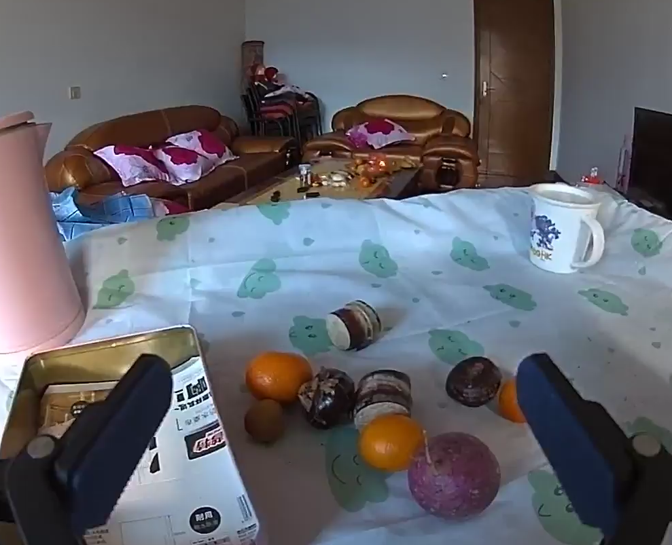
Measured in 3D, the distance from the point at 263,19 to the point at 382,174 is 3.22 m.
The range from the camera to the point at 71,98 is 2.28 m.
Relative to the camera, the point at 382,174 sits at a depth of 2.23 m.
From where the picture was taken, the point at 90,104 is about 2.46 m away.
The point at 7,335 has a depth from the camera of 0.31 m.
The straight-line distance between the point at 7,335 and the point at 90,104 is 2.89 m.
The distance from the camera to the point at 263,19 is 4.11 m.
